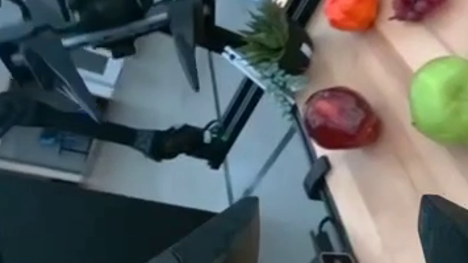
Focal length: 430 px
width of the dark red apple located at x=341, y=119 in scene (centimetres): 8
